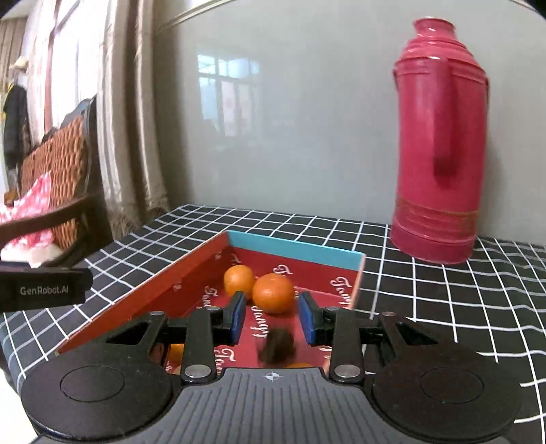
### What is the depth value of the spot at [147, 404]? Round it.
0.04 m

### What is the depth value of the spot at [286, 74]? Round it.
0.44 m

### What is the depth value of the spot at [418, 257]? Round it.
0.32 m

